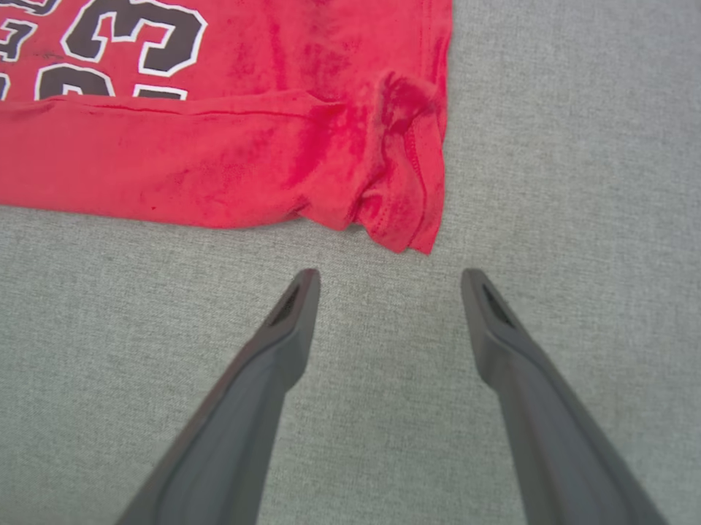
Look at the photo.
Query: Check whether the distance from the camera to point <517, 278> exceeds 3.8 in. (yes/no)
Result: yes
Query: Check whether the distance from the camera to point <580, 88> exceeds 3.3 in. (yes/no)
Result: yes
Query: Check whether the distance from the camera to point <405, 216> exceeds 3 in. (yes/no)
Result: yes
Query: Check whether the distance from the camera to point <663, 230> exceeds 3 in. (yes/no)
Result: yes
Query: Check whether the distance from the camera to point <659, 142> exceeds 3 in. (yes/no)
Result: yes
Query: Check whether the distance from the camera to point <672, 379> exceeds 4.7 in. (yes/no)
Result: yes
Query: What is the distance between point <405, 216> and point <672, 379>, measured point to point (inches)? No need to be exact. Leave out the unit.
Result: 6
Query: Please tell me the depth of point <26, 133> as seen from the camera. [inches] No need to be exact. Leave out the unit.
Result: 8
